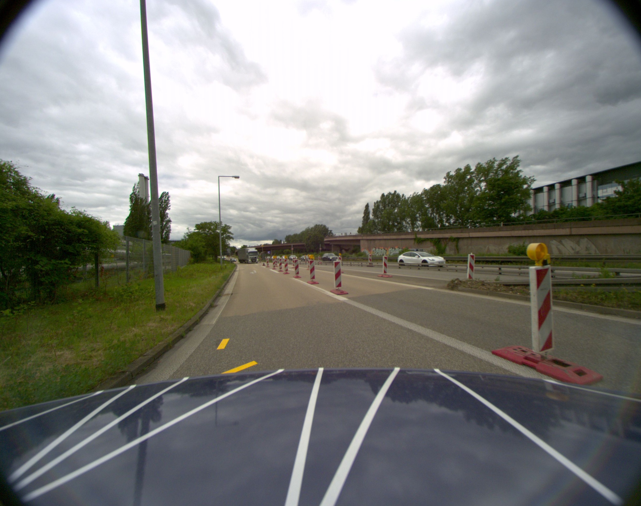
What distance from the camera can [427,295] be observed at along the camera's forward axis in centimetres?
892

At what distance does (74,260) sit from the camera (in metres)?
7.40

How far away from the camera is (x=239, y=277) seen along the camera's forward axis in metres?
19.2

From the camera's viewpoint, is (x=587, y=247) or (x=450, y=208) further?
(x=450, y=208)

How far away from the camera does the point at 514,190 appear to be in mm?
35548

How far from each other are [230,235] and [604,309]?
6065 centimetres

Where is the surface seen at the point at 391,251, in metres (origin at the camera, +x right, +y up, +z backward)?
(14.88, 0.87, -47.77)

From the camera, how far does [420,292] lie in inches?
383

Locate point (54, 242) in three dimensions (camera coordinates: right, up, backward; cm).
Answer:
(-785, 40, -661)

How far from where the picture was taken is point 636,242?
1809 centimetres

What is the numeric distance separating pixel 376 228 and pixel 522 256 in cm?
6414

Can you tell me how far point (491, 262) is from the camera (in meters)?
17.0

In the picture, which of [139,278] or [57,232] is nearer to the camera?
[57,232]

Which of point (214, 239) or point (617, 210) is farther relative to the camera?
point (214, 239)

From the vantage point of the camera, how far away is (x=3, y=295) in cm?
541

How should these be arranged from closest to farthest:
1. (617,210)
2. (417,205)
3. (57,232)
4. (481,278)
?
1. (57,232)
2. (481,278)
3. (617,210)
4. (417,205)

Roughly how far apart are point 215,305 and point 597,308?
34.8 feet

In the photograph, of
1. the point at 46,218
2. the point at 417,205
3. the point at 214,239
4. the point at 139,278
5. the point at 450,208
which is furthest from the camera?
the point at 417,205

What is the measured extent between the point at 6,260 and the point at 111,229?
3.70m

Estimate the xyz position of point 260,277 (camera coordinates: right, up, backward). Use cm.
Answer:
(-500, -176, -1836)

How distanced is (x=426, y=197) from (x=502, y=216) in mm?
22927

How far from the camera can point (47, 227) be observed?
6.14 metres

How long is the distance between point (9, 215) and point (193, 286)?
8376 millimetres
